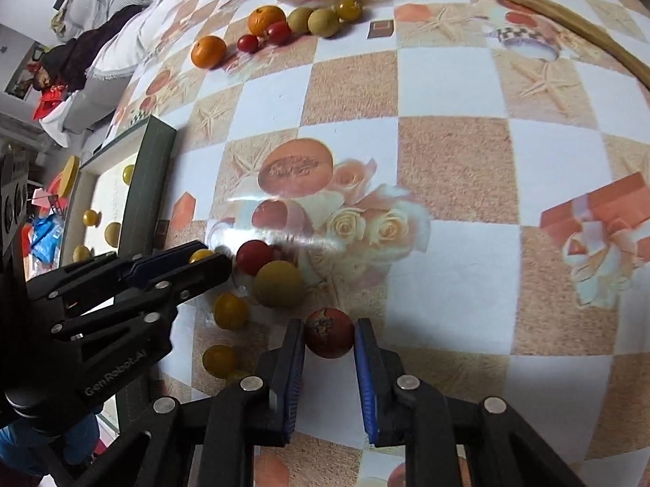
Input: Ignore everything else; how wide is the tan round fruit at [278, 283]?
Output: 1.1 inches
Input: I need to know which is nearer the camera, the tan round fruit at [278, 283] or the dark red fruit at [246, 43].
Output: the tan round fruit
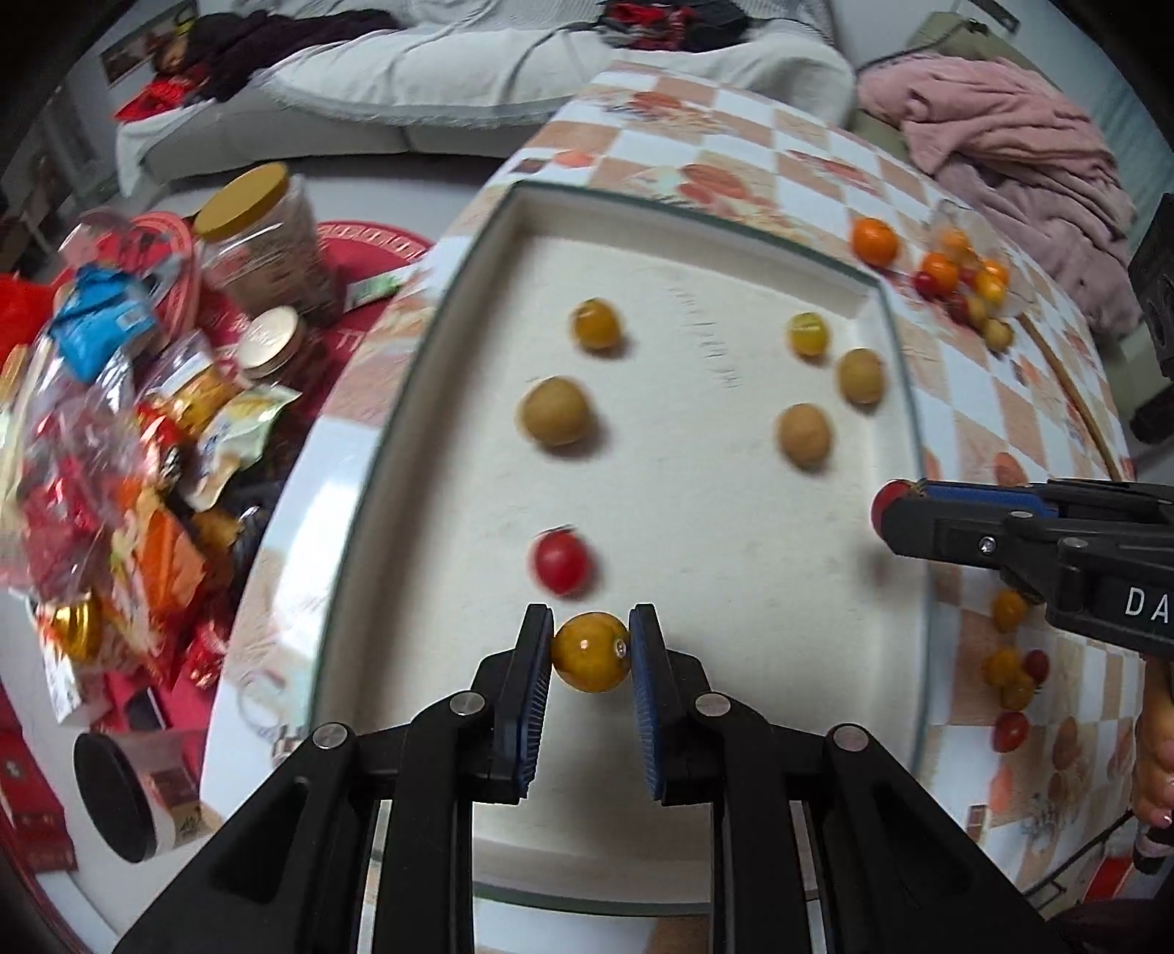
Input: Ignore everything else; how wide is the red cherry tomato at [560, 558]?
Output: 0.7 inches
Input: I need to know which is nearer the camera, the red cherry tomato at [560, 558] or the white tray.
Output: the red cherry tomato
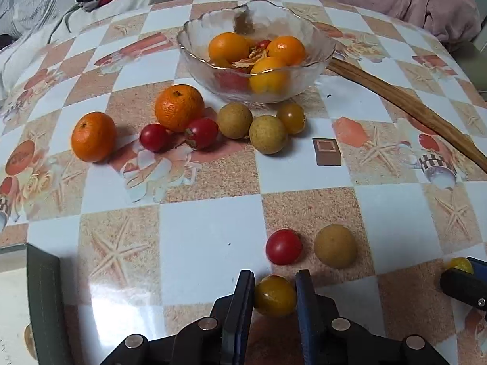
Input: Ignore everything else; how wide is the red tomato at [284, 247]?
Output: 0.8 inches
